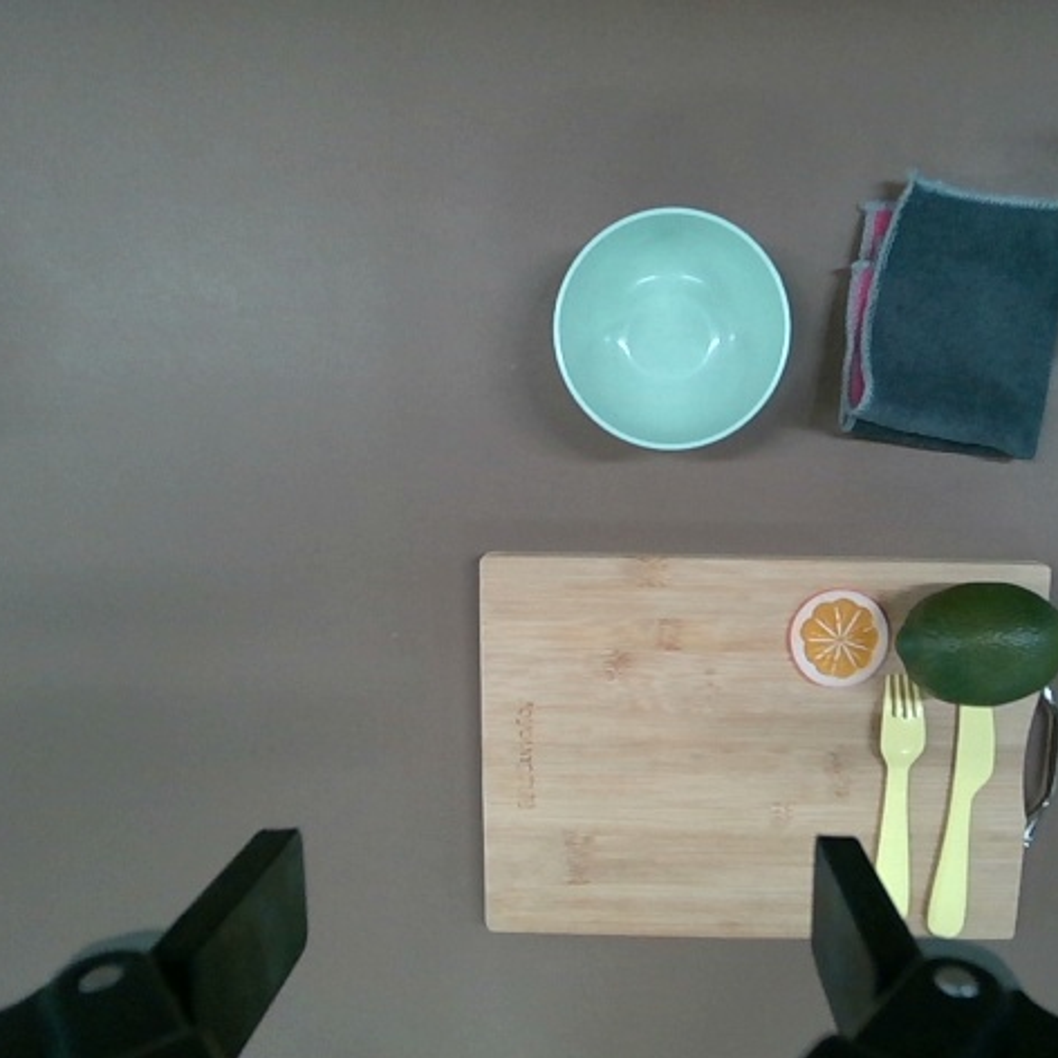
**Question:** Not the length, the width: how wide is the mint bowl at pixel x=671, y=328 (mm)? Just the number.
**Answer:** 121

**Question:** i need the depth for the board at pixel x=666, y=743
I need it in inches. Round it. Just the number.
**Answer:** 20

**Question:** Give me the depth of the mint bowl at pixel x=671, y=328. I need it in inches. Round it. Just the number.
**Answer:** 19

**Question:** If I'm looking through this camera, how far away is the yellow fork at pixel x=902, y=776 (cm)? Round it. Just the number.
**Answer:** 51

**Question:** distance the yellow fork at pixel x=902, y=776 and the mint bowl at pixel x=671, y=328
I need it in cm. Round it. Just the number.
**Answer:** 29

